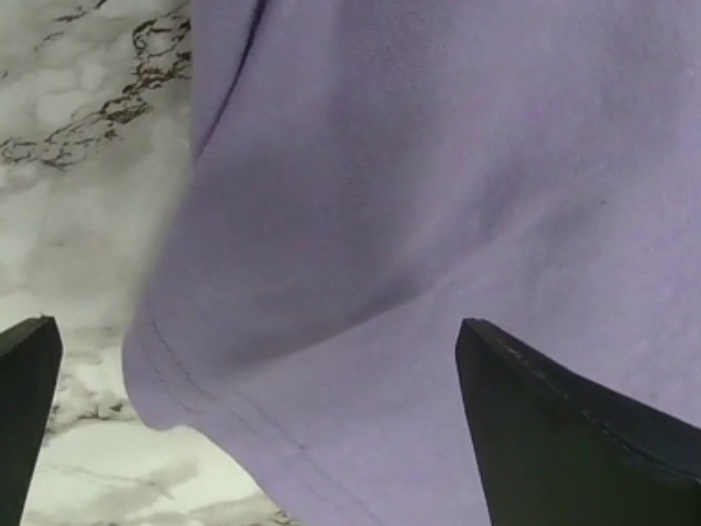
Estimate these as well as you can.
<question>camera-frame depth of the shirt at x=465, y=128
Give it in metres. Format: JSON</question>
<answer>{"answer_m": 0.151}</answer>
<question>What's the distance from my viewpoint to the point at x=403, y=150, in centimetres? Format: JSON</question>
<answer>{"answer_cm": 15.4}</answer>
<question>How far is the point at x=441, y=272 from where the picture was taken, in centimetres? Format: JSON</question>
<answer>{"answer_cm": 17.4}</answer>
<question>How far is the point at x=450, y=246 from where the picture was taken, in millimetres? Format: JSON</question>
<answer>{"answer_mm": 170}</answer>
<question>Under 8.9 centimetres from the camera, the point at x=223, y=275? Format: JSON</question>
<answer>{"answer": false}</answer>
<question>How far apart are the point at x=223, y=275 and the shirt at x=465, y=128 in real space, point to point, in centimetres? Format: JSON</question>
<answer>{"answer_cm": 6.5}</answer>
